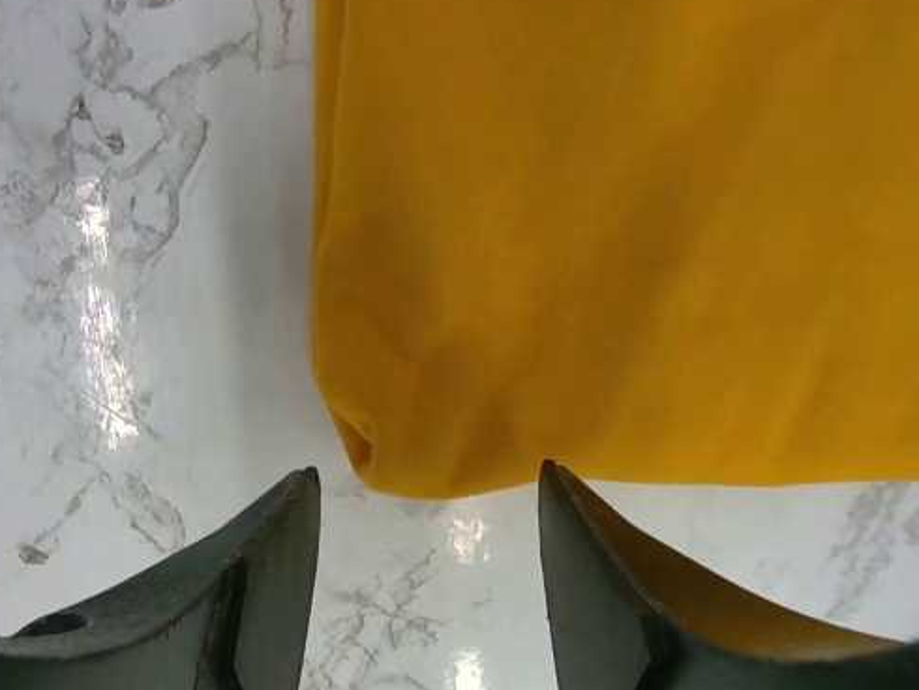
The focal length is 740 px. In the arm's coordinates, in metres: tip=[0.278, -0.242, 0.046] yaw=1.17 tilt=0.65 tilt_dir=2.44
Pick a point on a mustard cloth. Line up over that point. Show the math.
Mustard cloth: pixel (672, 205)
Where the gripper would land: (403, 444)
Offset right in the picture: about 0.064 m
Offset up in the picture: about 0.054 m
Picture right, in the arm's axes = (cos(yaw), sin(yaw)) = (cos(1.17), sin(1.17)) = (0.390, 0.921)
Picture up, in the arm's axes = (-sin(yaw), cos(yaw)) = (-0.921, 0.390)
Move = offset right * picture right + offset up * picture up = 0.064 * (0.390, 0.921) + 0.054 * (-0.921, 0.390) = (-0.025, 0.080) m
Target = tip + move = (0.278, -0.242) + (-0.025, 0.080) = (0.253, -0.162) m
Length of the move = sqrt((-0.025)^2 + 0.080^2) = 0.084 m
Already lined up (within 0.02 m)? 0.084 >= 0.02, so no
